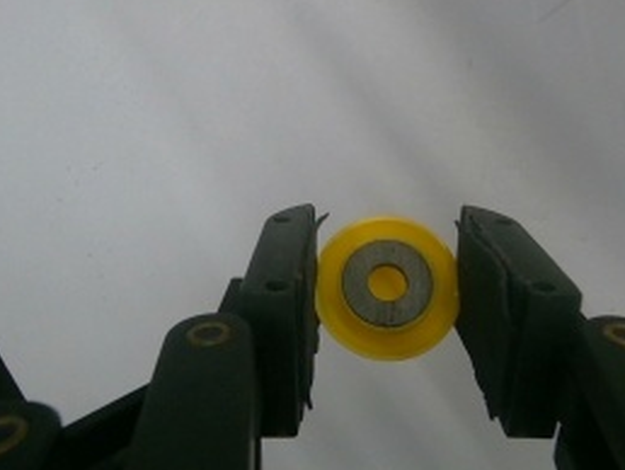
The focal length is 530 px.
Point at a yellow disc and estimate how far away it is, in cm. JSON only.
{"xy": [379, 340], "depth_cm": 8.9}
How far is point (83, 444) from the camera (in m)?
0.065
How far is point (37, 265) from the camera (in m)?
0.175
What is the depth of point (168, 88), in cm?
18.2
